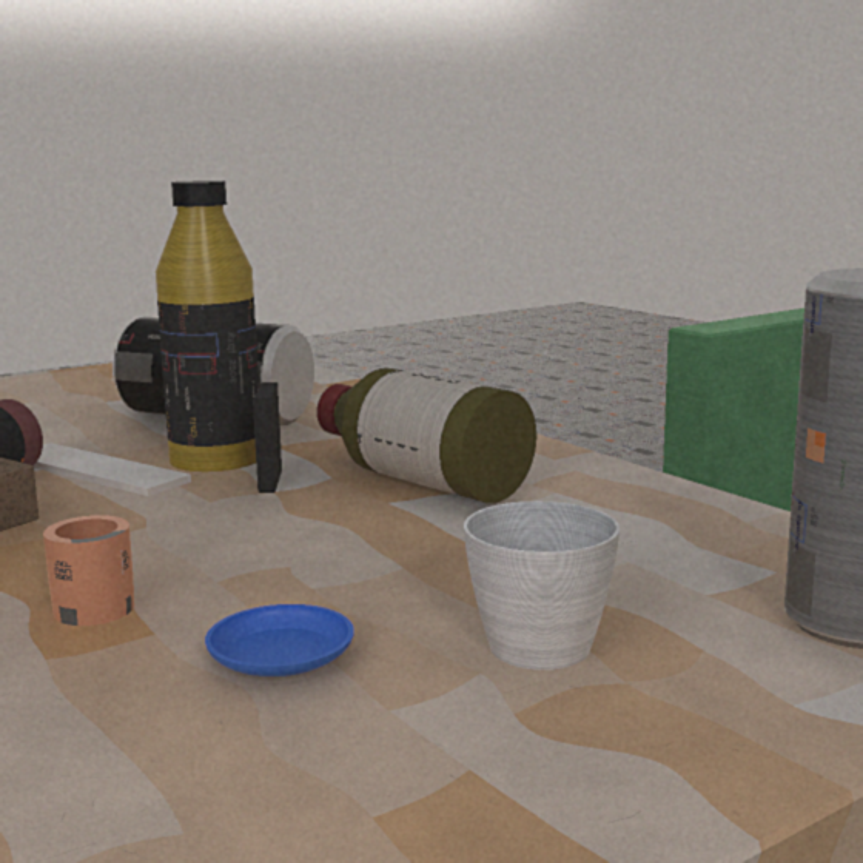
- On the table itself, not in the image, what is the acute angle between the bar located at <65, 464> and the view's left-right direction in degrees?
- 36 deg
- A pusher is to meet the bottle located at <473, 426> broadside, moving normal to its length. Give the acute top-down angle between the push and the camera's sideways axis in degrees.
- 45 deg
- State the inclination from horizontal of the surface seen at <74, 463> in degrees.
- 2 deg
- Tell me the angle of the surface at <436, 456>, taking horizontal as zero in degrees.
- 86 deg
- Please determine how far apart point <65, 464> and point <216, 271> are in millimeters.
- 144 millimeters
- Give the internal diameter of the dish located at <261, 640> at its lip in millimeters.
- 50 millimeters
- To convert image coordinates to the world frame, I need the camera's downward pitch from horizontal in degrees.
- 15 deg
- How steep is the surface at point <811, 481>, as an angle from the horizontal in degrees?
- 90 deg
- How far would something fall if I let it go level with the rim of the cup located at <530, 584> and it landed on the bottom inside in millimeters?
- 46 millimeters
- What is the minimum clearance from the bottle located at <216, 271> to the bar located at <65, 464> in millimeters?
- 13 millimeters
